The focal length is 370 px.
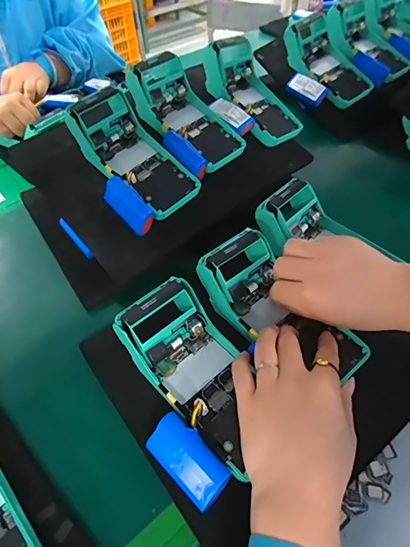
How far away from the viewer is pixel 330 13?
26.02 inches

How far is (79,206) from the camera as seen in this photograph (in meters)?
0.442

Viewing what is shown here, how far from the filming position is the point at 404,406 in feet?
1.070

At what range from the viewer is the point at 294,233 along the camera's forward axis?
1.361ft

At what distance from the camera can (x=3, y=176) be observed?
23.78 inches

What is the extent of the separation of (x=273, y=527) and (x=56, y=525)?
16.5 centimetres

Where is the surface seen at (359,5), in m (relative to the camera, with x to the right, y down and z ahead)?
(0.288, -0.498, 0.690)

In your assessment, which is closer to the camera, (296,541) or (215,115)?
(296,541)

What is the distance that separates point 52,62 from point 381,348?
73.9 cm

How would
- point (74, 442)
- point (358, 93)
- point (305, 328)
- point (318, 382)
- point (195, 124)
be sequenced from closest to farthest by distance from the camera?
point (318, 382)
point (74, 442)
point (305, 328)
point (195, 124)
point (358, 93)

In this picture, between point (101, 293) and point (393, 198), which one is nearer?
point (101, 293)

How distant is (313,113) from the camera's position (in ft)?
2.204

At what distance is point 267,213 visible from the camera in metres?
0.411

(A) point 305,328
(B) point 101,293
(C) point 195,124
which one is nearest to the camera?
(A) point 305,328

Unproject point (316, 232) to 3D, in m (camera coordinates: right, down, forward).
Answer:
(0.136, -0.050, 0.452)

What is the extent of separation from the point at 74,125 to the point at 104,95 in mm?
52

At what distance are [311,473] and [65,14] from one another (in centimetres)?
88.4

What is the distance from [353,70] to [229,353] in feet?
1.948

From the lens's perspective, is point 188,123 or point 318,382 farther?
point 188,123

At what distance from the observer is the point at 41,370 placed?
1.192ft

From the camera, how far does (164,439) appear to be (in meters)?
0.293

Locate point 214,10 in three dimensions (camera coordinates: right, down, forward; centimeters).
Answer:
(4.9, -138.9, 196.2)

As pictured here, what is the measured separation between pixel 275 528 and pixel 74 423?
0.630 feet
